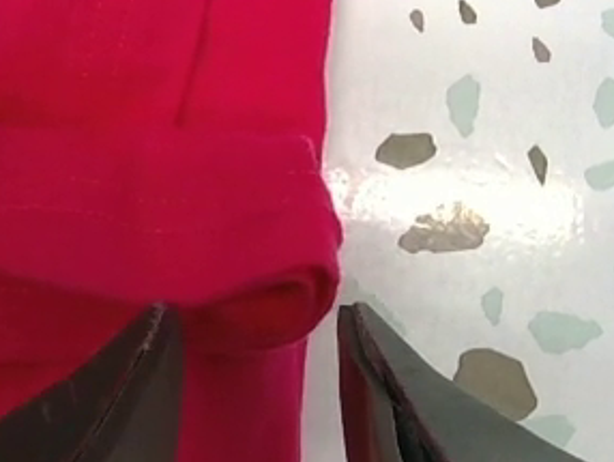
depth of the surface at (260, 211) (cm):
15
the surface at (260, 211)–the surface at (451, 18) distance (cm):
8
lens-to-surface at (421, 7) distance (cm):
20
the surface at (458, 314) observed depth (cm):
20
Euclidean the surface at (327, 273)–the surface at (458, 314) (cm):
6
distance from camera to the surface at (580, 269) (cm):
20
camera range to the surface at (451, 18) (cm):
20
